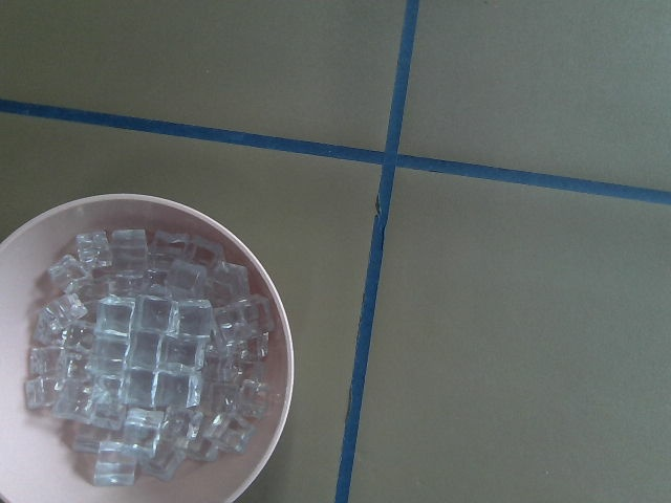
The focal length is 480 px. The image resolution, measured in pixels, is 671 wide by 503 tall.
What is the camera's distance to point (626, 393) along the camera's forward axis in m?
0.375

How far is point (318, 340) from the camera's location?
377 mm

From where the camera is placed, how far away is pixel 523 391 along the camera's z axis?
375 millimetres

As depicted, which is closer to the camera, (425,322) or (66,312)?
(66,312)

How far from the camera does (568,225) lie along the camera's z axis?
0.380m

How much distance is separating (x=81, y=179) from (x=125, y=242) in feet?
0.308

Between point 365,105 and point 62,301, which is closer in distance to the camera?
point 62,301

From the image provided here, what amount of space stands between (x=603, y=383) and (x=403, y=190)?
216 mm

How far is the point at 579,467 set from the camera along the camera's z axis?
0.373 m

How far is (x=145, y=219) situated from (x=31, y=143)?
14.8 centimetres

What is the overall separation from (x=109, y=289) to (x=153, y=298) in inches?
1.36

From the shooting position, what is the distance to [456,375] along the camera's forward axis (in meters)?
0.376

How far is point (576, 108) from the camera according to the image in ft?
1.256

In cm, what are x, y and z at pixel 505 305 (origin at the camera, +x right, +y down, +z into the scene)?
(13.2, 4.3, 37.8)

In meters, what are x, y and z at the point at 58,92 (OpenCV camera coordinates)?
(-0.223, -0.126, 0.387)

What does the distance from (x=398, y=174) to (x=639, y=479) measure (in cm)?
30.1

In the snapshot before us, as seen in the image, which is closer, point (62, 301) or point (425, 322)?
point (62, 301)

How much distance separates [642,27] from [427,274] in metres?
0.262

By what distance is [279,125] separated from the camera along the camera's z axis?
0.384m

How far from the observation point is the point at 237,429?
32.7 cm

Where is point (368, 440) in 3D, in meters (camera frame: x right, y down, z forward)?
(0.024, 0.147, 0.374)
